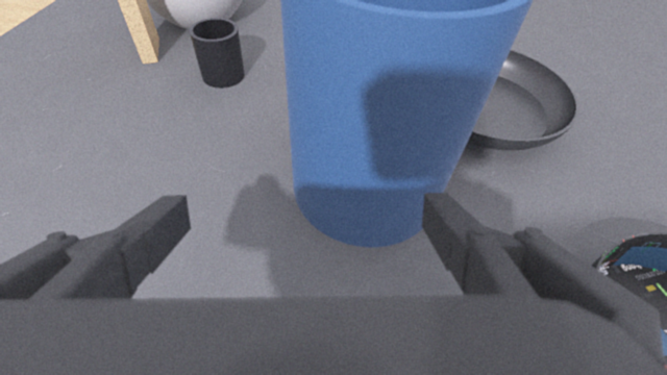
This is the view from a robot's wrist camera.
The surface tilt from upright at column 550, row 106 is 46°.
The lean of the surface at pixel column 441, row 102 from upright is 0°.
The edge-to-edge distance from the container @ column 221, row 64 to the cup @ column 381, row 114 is 9.7 cm.
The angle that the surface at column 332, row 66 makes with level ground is 90°.
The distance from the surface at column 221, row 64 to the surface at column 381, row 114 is 19.3 cm.
